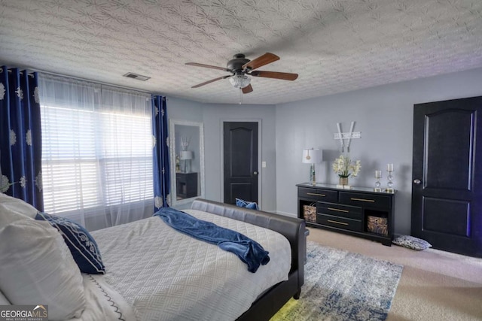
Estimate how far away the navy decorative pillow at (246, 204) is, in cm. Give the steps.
Edges: (235, 201), (258, 207)
Real size ≈ 29.0 cm
Size in pixels = √((258 − 235)² + (207 − 201)²) = 24 px
Focal length ≈ 230 px
Depth = focal length × real size / size in pixels = 230 × 29.0 / 24 = 277.9 cm
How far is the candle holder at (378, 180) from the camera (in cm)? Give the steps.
Edges: (378, 170), (377, 191)
Real size ≈ 34.4 cm
Size in pixels = √((378 − 377)² + (191 − 170)²) = 21 px
Depth = focal length × real size / size in pixels = 230 × 34.4 / 21 = 376.8 cm
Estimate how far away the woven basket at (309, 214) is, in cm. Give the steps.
Edges: (309, 205), (309, 222)
Real size ≈ 31.4 cm
Size in pixels = 222 − 205 = 17 px
Depth = focal length × real size / size in pixels = 230 × 31.4 / 17 = 424.8 cm
